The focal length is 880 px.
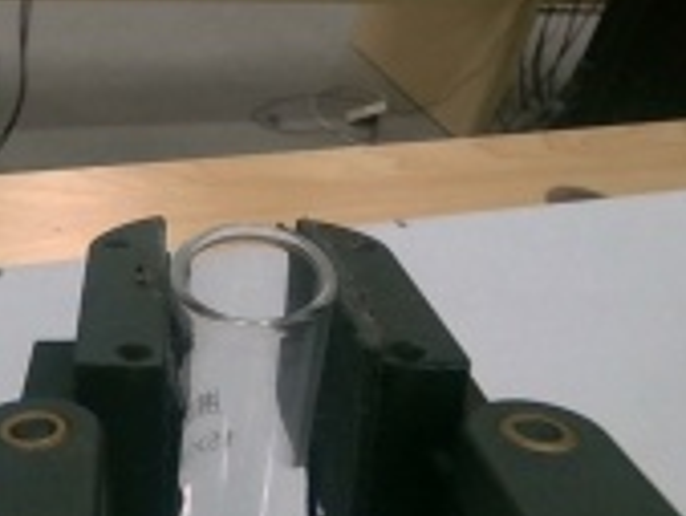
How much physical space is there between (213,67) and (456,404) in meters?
2.078

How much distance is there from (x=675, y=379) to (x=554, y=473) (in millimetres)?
352

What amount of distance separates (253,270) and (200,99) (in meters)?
1.882

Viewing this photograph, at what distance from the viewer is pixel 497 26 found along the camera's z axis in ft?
6.312

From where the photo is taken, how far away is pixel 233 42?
222.5cm

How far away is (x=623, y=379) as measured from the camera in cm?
39.3

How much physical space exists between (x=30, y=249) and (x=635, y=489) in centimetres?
35.5

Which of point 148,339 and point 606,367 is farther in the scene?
point 606,367

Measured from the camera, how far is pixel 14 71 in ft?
4.900

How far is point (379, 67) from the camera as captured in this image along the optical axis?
2283 millimetres

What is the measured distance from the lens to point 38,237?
39.5cm

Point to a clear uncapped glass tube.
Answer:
(225, 489)

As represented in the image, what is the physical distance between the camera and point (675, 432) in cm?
37.4

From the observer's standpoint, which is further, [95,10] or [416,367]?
[95,10]

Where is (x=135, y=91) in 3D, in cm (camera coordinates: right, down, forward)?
(-45.2, -36.7, 189.3)

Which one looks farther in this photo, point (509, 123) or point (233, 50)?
point (233, 50)

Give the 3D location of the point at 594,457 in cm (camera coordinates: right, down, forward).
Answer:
(1.9, 1.6, 7.5)

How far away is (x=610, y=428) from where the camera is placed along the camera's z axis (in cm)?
36.5
